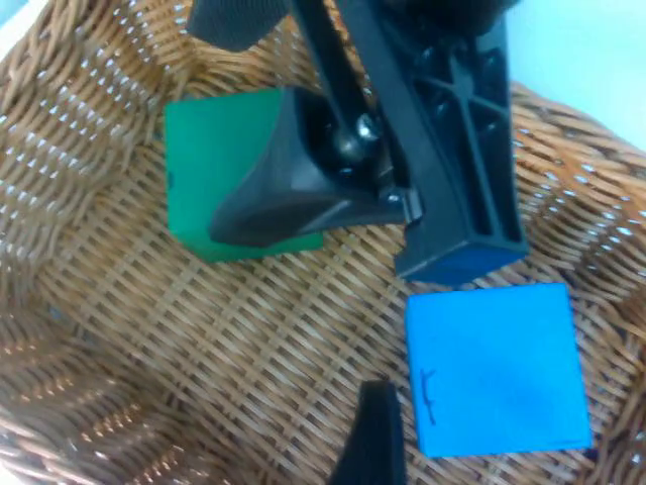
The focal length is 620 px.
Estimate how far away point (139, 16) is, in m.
0.254
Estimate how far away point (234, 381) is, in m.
0.251
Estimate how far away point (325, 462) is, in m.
0.237
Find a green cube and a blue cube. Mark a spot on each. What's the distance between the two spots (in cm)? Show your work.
Green cube: pixel (217, 167), depth ≈ 21.7 cm
Blue cube: pixel (496, 368), depth ≈ 18.9 cm
Difference in the image plane ≈ 11.1 cm
Depth difference = 21.7 − 18.9 = 2.8 cm
Total distance = √(difference in the image plane² + depth difference²) = √(11.1² + 2.8²) = 11.4 cm
